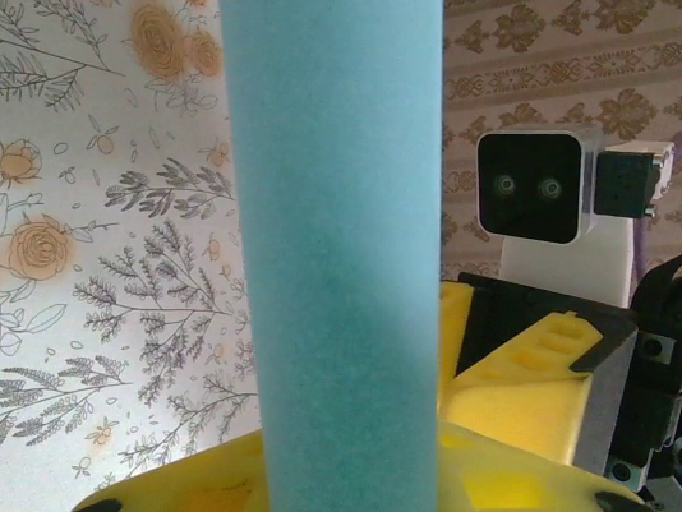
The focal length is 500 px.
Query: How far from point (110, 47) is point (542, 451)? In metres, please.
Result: Best guess: 0.27 metres.
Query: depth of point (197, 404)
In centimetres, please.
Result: It's 31 centimetres away.
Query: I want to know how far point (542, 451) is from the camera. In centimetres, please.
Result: Roughly 12 centimetres.
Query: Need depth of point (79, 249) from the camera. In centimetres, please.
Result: Point (79, 249) sits about 24 centimetres away.
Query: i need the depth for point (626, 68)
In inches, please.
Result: Depth: 25 inches.
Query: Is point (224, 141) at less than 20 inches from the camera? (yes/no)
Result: Yes.
